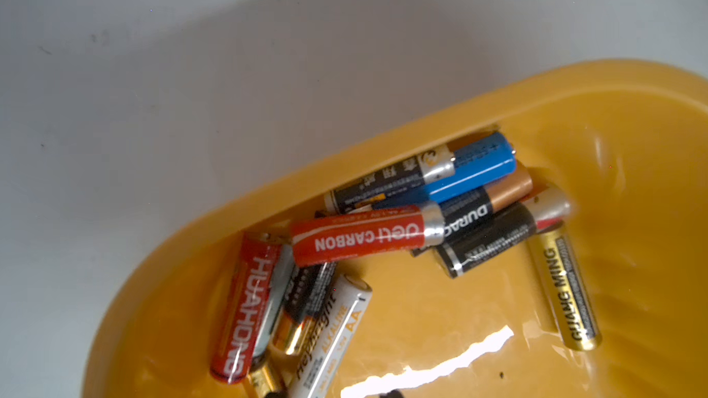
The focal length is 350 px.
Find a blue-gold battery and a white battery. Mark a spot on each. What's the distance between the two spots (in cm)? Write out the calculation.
Blue-gold battery: at (485, 158), depth ≈ 10.8 cm
White battery: at (345, 306), depth ≈ 12.1 cm
Difference across the image ≈ 6.4 cm
Depth difference = 12.1 - 10.8 = 1.3 cm
Distance = √(difference across the image² + depth difference²) = √(6.4² + 1.3²) = 6.5 cm
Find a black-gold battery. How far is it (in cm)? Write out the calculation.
Location: (554, 259)
Edges: (545, 230), (585, 350)
Apparent size = √((585 - 545)² + (350 - 230)²) = 126 px
Physical size ≈ 4.7 cm
Depth = focal length × physical size / apparent size = 350 × 4.7 / 126 = 13.1 cm
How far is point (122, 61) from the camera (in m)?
0.12
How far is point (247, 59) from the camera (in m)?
0.12
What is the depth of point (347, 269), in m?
0.13
